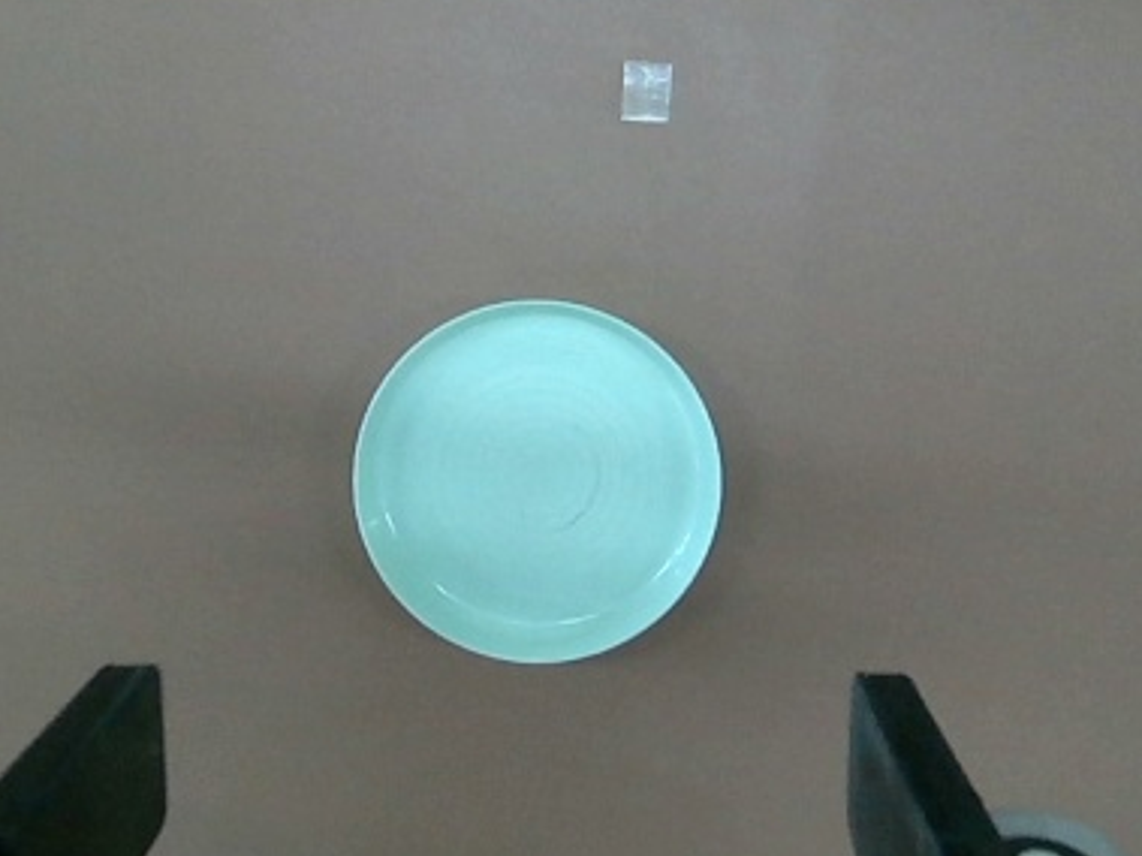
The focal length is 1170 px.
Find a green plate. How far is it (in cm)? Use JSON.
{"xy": [537, 468], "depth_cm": 60.1}
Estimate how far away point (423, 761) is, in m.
0.610
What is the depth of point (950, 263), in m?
0.594
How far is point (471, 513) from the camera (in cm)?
60.2
